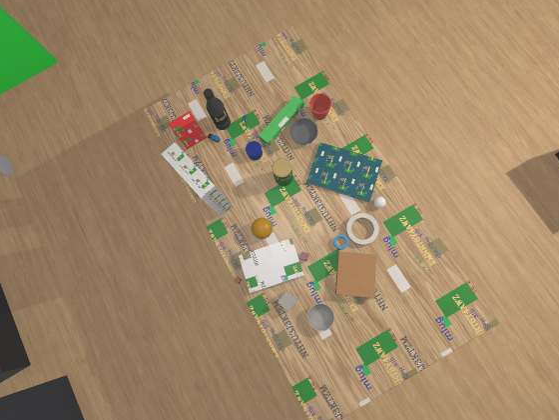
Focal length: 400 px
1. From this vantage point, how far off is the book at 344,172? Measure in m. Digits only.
1.40
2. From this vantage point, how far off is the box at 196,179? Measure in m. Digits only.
1.15
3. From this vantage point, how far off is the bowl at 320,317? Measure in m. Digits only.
1.32
